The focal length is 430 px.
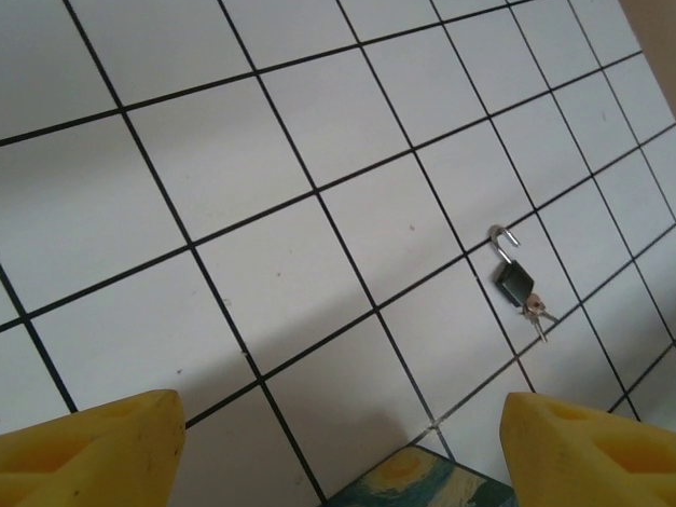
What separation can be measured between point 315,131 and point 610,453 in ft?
0.976

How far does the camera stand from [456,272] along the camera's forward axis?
1.180ft

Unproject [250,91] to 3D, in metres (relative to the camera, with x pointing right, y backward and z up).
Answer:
(-0.065, -0.317, 0.121)

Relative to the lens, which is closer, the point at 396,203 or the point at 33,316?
the point at 33,316

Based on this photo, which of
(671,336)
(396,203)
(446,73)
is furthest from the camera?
(671,336)

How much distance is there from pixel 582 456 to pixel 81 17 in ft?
1.152

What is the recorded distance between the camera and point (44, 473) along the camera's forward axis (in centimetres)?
6.1

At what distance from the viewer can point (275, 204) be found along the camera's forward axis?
1.011 ft

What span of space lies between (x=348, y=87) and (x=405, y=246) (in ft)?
0.454

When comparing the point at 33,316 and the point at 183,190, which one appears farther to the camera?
the point at 183,190

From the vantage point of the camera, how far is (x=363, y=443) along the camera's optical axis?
0.301 meters

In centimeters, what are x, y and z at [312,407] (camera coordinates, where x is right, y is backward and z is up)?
(-1.8, -29.2, -10.6)

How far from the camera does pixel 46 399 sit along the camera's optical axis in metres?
0.235

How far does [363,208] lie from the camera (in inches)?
13.21

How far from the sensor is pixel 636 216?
1.535 feet

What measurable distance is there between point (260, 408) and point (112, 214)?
156mm

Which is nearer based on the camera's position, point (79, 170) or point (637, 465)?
point (637, 465)

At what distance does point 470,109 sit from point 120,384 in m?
0.363

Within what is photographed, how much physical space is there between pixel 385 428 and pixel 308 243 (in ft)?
0.481

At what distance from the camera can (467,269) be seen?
14.35 inches

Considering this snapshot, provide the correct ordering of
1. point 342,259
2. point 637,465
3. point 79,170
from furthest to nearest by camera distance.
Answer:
point 342,259 → point 79,170 → point 637,465

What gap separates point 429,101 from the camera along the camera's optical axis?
1.252 feet

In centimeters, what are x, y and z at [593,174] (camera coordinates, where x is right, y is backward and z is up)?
(27.3, -45.3, 8.5)
